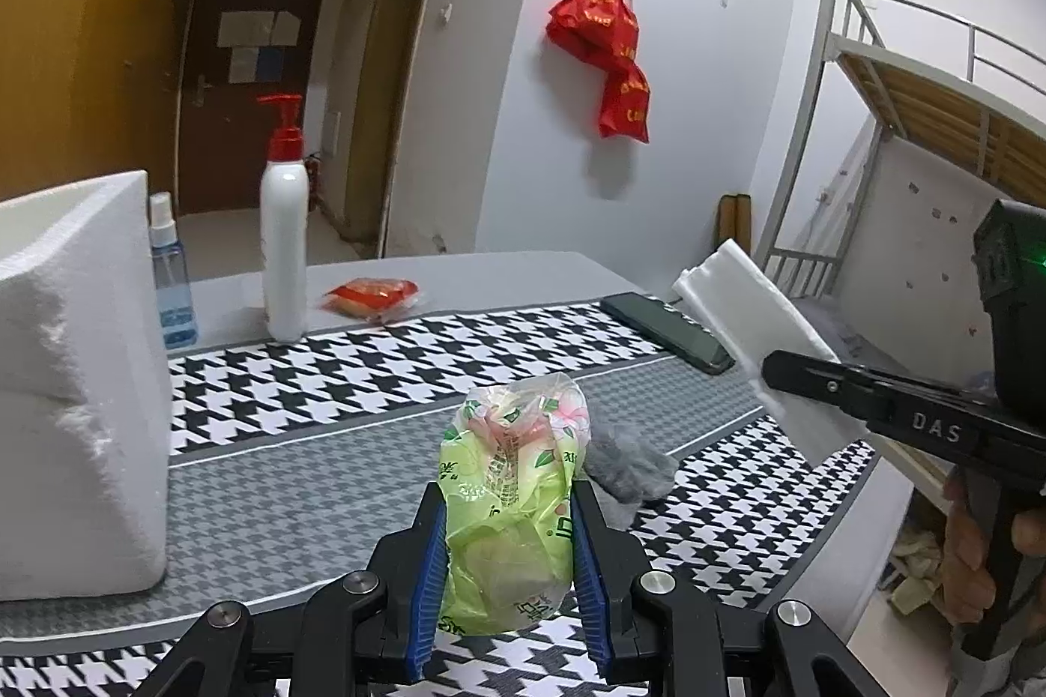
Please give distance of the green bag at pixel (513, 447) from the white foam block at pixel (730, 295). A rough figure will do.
approximately 142 mm
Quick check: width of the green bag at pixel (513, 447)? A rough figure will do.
approximately 30 mm
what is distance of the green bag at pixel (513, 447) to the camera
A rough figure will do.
approximately 126 mm
